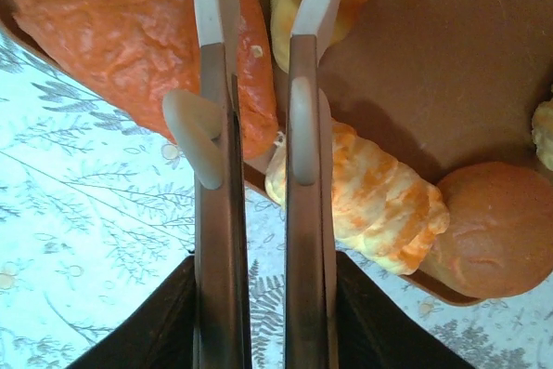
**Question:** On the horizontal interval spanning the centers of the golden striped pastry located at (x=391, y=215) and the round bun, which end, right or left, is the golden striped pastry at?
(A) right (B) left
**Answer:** (B)

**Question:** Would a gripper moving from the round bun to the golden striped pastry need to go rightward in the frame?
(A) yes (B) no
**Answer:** (B)

